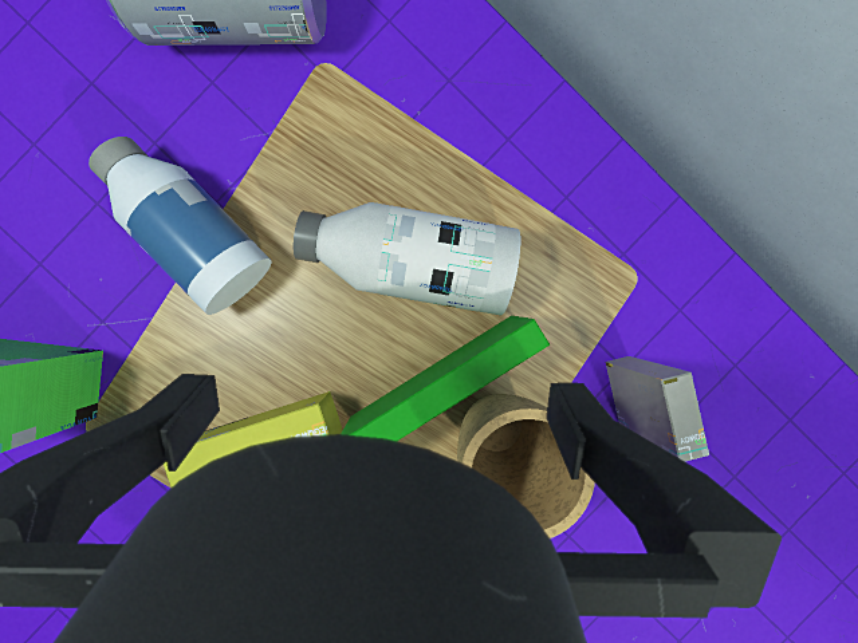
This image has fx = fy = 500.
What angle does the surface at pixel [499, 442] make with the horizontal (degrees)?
1°
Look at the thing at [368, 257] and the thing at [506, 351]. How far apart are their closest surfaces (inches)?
0.3 in
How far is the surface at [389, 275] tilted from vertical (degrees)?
54°
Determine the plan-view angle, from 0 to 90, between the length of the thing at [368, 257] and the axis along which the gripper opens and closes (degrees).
9°
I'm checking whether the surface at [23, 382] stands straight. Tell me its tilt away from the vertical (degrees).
0°
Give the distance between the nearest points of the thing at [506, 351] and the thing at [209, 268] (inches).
4.2 in
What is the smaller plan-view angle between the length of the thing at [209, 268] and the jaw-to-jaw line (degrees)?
45°
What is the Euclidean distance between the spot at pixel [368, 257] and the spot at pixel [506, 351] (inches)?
3.7 in
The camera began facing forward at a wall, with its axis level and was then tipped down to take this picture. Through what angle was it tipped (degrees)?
87°
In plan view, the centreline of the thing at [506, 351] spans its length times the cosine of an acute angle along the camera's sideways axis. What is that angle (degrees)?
32°
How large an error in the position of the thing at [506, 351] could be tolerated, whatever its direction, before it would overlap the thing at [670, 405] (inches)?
2.3 in
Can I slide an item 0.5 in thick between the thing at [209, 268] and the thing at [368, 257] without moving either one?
Yes
